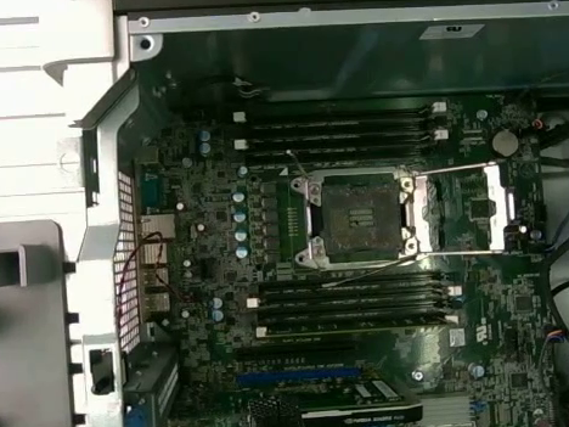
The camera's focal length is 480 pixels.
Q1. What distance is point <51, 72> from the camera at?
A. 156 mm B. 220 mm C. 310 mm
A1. B

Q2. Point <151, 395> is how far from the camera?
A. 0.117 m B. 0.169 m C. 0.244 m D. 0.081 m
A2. C

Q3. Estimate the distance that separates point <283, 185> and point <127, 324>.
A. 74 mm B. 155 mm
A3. B

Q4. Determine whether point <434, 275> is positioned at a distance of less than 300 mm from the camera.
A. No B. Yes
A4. A

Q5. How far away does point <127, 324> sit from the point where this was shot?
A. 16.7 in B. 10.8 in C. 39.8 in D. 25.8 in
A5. B

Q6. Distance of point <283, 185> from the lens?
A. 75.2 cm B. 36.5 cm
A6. B

